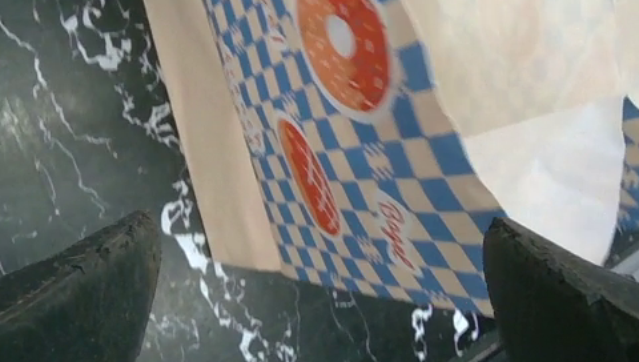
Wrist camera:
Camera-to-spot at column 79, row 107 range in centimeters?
It's roughly 35.2 cm from the lens.
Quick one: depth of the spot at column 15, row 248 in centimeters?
Depth: 33.7 cm.
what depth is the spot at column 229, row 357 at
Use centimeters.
Looks like 39.6 cm.
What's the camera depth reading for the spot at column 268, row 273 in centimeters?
It's about 40.8 cm away.
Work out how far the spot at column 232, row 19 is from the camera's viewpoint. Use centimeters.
The camera is 23.6 cm from the spot at column 232, row 19.
